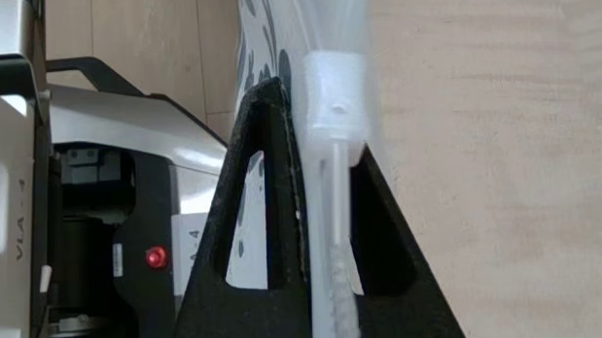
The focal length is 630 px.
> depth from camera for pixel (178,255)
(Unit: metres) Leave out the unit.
0.830
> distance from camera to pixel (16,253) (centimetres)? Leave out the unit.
43.1
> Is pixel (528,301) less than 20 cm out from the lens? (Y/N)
N.
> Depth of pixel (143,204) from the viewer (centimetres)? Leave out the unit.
85.3
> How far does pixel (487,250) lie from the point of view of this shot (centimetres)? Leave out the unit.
28.7
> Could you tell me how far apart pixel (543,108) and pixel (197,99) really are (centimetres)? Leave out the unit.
86.8
